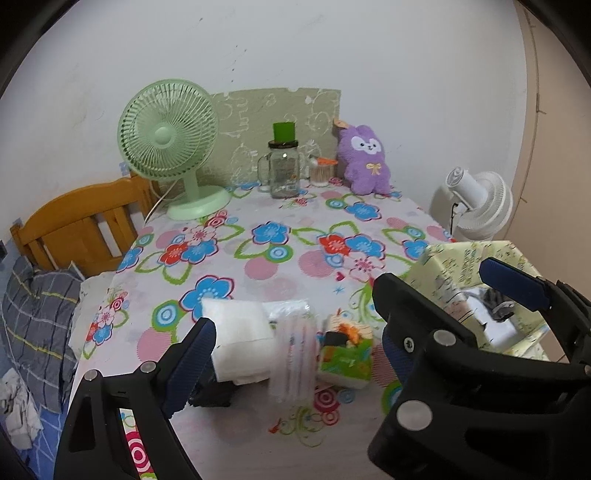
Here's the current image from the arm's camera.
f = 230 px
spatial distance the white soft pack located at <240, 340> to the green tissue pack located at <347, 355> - 10.3 cm
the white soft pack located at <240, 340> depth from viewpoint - 19.5 cm
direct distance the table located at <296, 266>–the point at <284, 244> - 6.2 cm
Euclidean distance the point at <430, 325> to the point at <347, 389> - 17.8 cm
